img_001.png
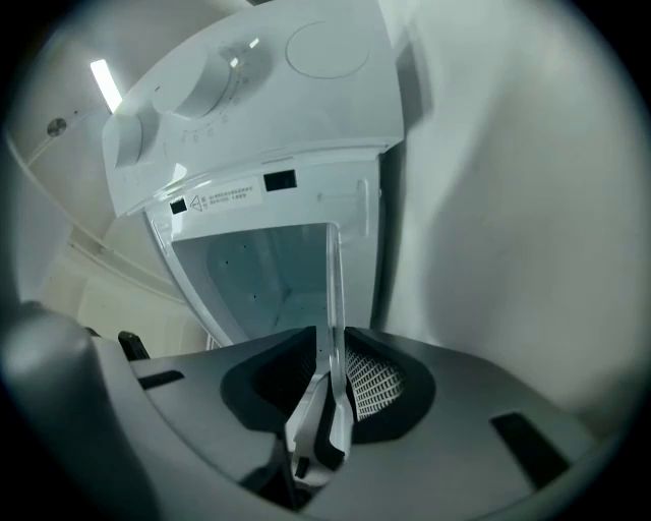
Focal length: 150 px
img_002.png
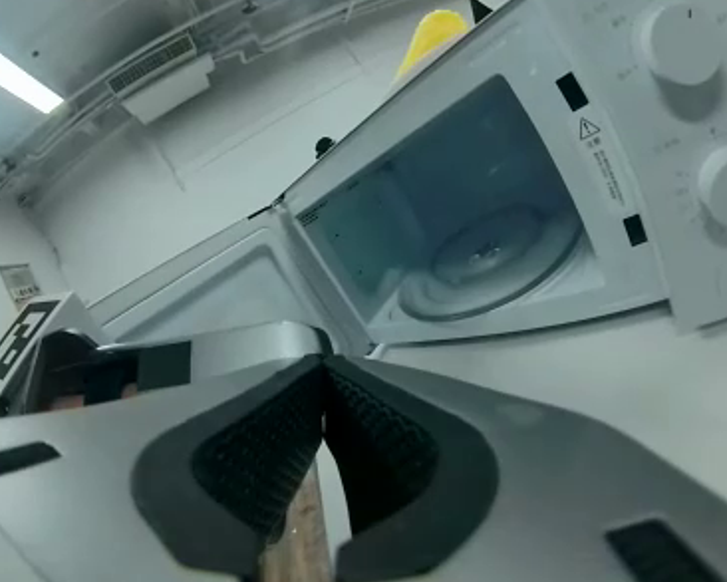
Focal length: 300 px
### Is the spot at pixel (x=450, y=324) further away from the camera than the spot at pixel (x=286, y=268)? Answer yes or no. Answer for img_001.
No

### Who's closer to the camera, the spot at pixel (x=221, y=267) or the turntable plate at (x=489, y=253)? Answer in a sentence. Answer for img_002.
The spot at pixel (x=221, y=267) is closer.

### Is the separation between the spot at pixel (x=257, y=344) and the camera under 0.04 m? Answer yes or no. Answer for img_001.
No

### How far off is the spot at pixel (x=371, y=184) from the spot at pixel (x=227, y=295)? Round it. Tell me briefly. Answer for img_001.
Just about 0.26 m.

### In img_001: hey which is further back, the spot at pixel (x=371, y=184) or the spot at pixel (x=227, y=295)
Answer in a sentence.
The spot at pixel (x=227, y=295) is deeper.

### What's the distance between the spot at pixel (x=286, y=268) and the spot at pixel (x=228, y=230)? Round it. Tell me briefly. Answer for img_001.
About 0.35 m.

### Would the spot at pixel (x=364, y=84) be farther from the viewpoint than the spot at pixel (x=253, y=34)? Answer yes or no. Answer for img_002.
Yes

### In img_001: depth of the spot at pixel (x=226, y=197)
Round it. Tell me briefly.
Around 0.10 m.

